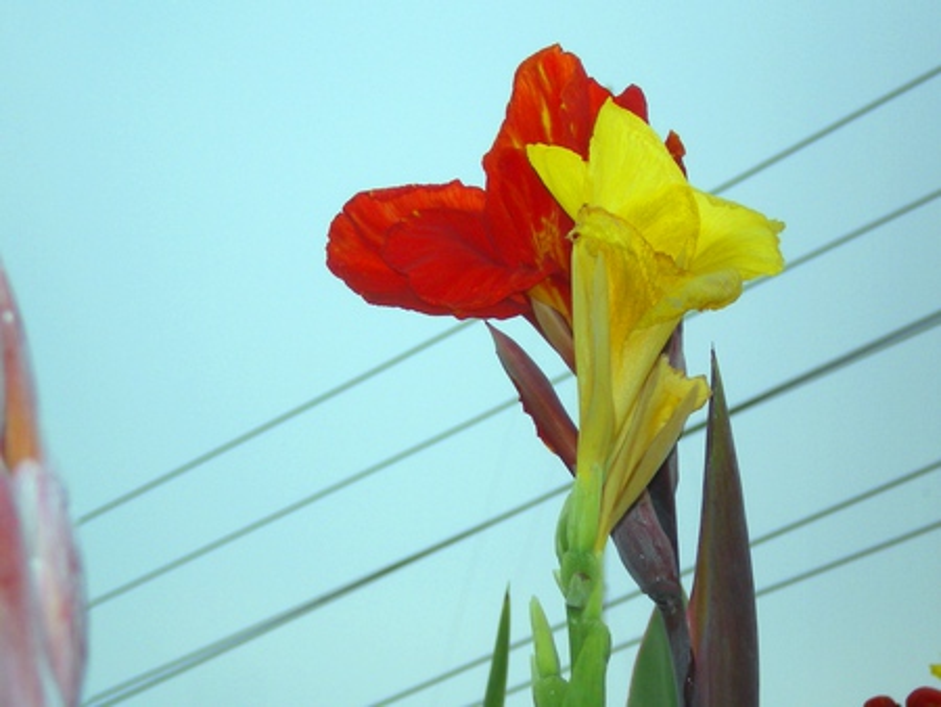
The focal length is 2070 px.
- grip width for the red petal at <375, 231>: 45 mm.
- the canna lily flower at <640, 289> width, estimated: 56 mm.
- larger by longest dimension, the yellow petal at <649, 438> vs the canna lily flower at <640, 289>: The canna lily flower.
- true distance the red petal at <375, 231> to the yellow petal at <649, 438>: 111 mm.
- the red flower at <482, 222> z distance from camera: 618 mm.
